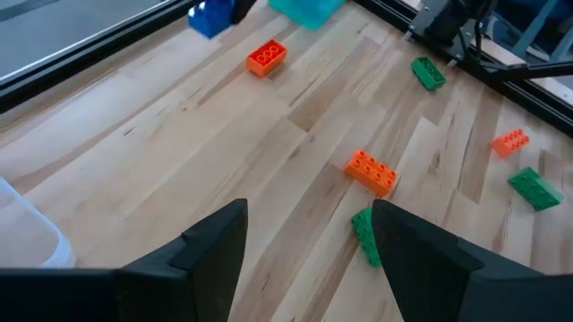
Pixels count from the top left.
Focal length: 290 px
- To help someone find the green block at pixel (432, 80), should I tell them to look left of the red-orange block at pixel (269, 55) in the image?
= no
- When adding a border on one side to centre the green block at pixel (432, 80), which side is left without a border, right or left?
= left
